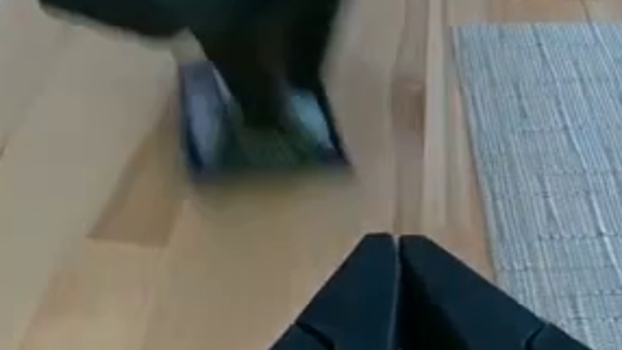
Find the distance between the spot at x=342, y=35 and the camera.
341 millimetres
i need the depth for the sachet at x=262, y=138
297 millimetres
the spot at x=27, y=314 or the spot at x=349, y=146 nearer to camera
the spot at x=27, y=314
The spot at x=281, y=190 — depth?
282 millimetres
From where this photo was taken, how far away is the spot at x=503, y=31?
340 millimetres
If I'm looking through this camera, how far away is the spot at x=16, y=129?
309 millimetres
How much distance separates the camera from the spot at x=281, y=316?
246 millimetres
